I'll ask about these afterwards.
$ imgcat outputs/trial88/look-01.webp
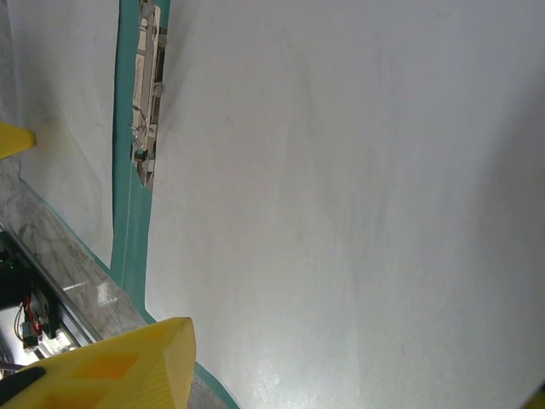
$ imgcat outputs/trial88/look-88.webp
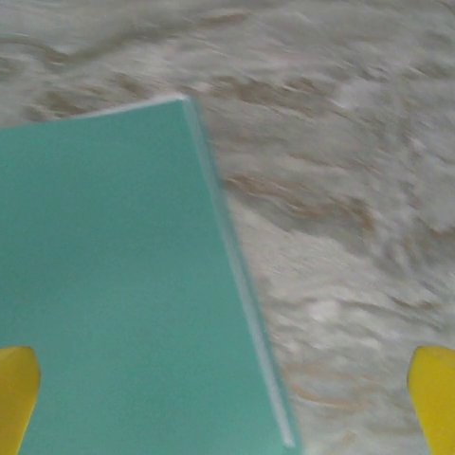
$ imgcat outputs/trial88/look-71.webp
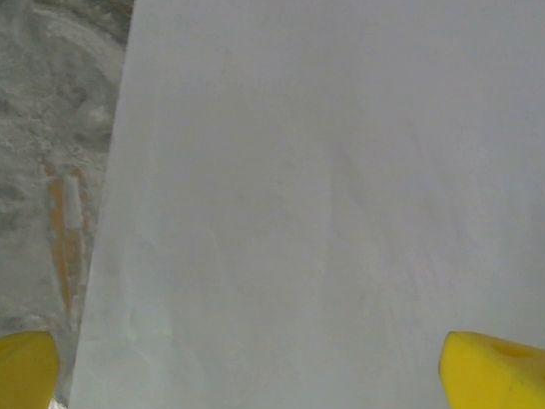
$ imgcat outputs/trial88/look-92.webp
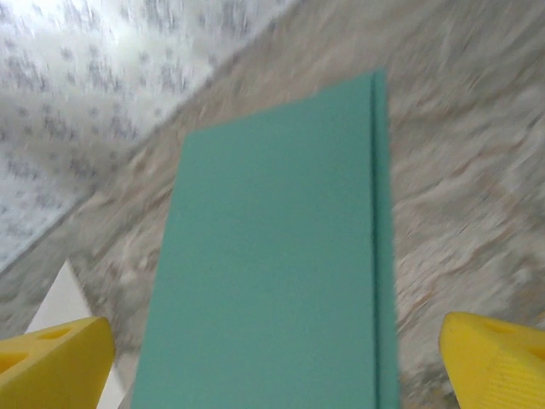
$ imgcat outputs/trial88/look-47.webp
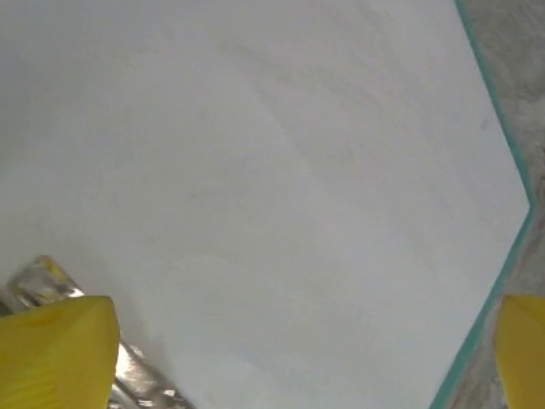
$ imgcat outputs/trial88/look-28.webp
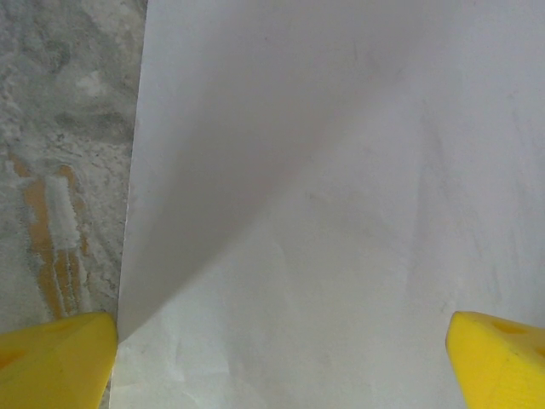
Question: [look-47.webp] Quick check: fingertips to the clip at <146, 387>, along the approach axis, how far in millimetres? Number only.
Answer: 33

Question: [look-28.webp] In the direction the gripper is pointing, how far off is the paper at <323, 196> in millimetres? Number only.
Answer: 28

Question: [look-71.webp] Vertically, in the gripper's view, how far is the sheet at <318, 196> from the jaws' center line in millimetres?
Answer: 5 up

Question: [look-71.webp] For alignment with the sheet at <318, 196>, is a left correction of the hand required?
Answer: No

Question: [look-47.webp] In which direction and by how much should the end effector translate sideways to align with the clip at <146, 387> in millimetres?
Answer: 45 left

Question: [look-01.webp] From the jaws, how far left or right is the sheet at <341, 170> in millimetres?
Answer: 26 right

